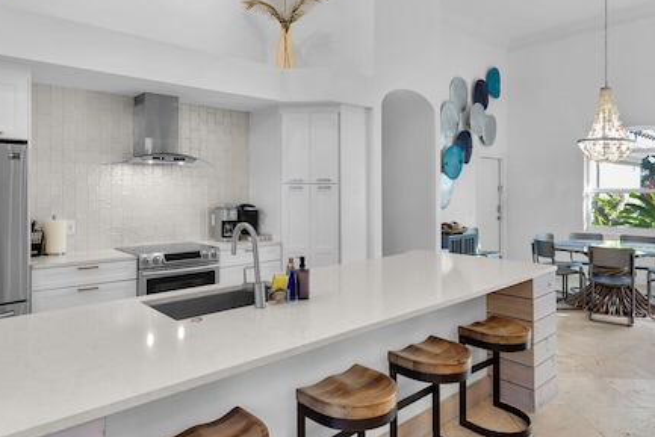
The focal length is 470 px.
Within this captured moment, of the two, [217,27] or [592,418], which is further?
[217,27]

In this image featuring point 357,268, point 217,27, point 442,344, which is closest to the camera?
point 442,344

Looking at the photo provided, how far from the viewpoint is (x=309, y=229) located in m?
4.65

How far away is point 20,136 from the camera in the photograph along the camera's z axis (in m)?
2.99

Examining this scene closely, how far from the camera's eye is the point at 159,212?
4.33m

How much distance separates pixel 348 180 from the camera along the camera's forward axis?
15.1 feet

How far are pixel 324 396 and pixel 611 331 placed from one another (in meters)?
3.97

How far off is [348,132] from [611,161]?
3.16 m

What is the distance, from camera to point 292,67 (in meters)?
4.49

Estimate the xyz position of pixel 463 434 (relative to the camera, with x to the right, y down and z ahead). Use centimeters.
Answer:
(74, 118, 276)

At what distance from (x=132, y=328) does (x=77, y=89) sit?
2896 millimetres

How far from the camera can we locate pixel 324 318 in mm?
1845

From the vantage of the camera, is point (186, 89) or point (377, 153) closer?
point (186, 89)

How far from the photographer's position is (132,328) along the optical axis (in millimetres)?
1682

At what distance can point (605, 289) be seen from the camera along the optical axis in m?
5.35

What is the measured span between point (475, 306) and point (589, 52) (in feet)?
18.6

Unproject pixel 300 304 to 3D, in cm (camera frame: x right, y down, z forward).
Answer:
(-12, 37, 207)

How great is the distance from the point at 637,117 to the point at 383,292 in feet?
20.1

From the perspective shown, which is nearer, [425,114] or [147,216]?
[147,216]

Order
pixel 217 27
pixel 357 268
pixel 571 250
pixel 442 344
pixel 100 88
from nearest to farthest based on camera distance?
pixel 442 344
pixel 357 268
pixel 100 88
pixel 217 27
pixel 571 250

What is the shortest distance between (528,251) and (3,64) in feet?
24.3

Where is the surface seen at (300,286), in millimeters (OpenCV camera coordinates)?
(-126, 297, 2126)

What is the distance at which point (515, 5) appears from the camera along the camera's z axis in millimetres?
6101
